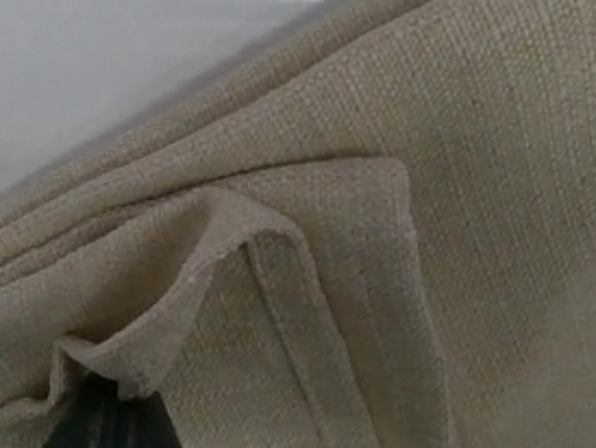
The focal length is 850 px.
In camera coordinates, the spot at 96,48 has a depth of 5 inches.
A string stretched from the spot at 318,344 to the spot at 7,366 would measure 2 inches.
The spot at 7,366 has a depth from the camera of 5 inches.
